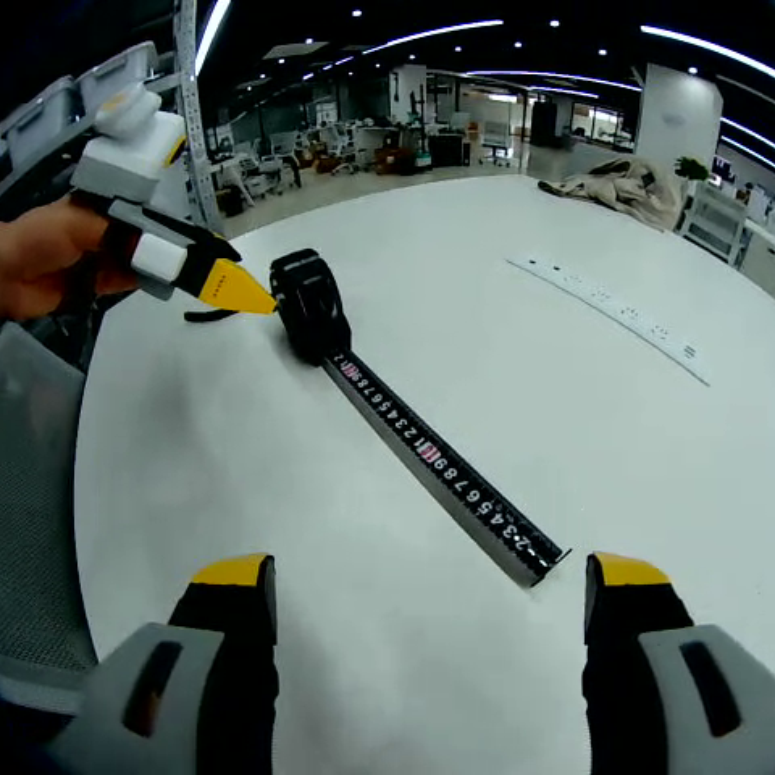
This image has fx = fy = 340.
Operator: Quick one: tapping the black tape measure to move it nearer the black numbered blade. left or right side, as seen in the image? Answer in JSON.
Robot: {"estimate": "left"}
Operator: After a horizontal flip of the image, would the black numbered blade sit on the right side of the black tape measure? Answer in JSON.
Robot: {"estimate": "no"}
